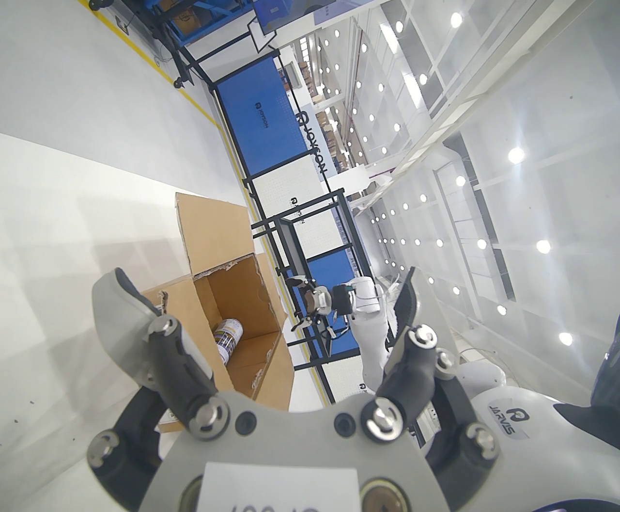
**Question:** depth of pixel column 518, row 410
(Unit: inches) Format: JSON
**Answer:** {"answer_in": 14.7}

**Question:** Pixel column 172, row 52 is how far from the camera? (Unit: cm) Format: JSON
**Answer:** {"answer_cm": 216.1}

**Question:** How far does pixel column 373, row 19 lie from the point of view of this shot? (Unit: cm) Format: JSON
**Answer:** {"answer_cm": 372.3}

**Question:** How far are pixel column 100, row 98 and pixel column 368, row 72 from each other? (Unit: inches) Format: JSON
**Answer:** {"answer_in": 204.9}

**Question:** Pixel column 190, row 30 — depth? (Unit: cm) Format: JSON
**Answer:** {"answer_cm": 246.2}

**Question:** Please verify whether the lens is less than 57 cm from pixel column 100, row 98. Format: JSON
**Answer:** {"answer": false}

